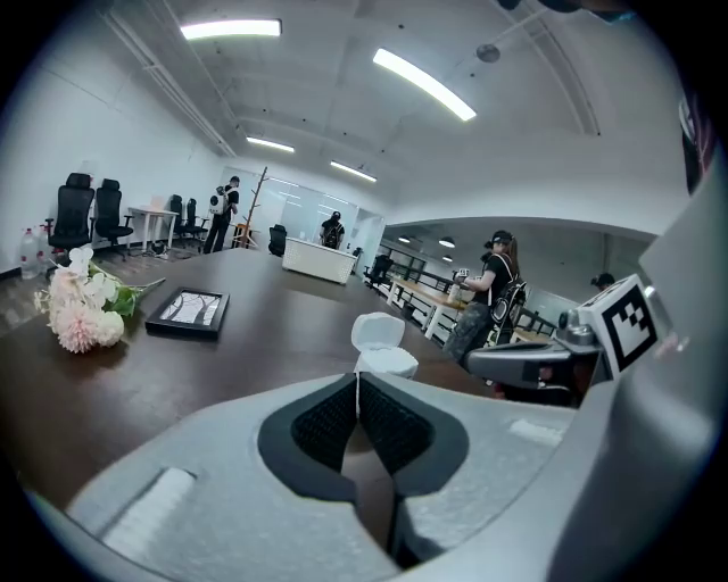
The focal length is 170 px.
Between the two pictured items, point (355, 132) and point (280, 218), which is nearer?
point (355, 132)

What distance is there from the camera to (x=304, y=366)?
0.746 ft

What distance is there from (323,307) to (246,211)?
5199 millimetres

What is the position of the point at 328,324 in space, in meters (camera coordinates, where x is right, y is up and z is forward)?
(-0.073, -0.084, 0.384)

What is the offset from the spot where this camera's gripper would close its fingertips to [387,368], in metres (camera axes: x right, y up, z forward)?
(0.020, -0.029, 0.053)

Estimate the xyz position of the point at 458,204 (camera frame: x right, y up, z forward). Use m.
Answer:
(1.920, 1.628, 2.875)

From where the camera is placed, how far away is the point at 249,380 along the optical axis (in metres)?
0.168

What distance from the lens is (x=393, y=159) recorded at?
395.1cm

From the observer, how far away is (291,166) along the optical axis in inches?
166.00

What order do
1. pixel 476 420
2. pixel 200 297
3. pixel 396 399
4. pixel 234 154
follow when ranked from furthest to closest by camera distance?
pixel 234 154, pixel 200 297, pixel 396 399, pixel 476 420

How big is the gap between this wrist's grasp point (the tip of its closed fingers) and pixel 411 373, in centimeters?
9.9

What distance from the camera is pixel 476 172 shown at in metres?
2.487

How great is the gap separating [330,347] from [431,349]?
0.893 feet

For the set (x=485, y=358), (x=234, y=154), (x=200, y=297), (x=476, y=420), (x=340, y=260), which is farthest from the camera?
(x=234, y=154)

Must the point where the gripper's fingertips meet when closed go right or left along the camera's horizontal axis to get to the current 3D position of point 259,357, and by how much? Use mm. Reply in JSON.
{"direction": "left", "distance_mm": 147}

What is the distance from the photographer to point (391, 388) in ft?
0.271

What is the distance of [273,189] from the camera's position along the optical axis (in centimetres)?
424.6

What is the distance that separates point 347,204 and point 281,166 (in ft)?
7.458

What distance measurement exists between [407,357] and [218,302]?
34.1 cm

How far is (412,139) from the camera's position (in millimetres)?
2958

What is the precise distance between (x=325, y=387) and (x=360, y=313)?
44.0 centimetres

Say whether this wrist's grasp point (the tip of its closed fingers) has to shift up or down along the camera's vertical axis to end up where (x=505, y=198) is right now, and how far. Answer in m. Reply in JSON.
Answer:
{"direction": "up", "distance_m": 1.426}

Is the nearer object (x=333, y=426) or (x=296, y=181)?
(x=333, y=426)

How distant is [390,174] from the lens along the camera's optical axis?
4.678m

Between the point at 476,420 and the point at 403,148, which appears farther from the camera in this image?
the point at 403,148

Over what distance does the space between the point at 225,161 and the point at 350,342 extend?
6300 millimetres

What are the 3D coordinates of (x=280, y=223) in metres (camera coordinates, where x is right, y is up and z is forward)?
(-2.271, 1.843, 4.493)
